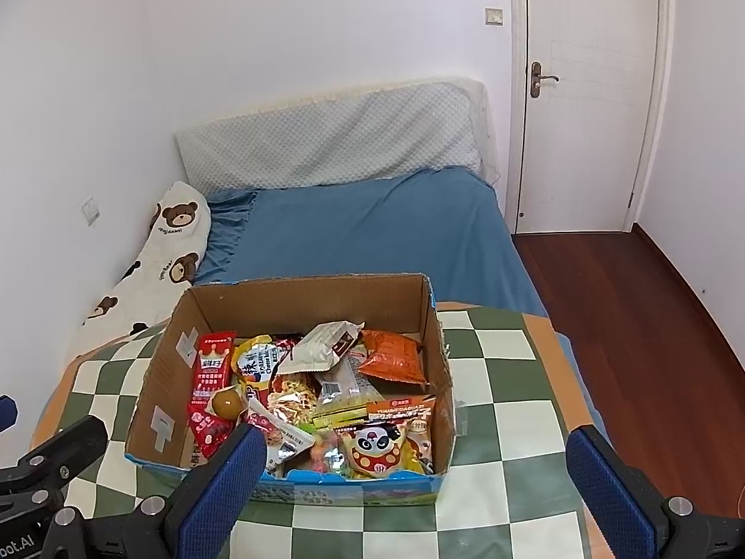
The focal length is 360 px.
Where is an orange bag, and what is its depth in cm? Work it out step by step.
Location: (392, 355)
Opposite edges: (390, 380), (397, 333)
Apparent size = √((397 - 390)² + (380 - 333)²) = 48 px
Actual size ≈ 6.3 cm
Depth = focal length · actual size / apparent size = 360 · 6.3 / 48 = 47.2 cm
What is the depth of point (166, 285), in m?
1.04
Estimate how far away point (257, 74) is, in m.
1.20
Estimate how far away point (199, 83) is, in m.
1.17
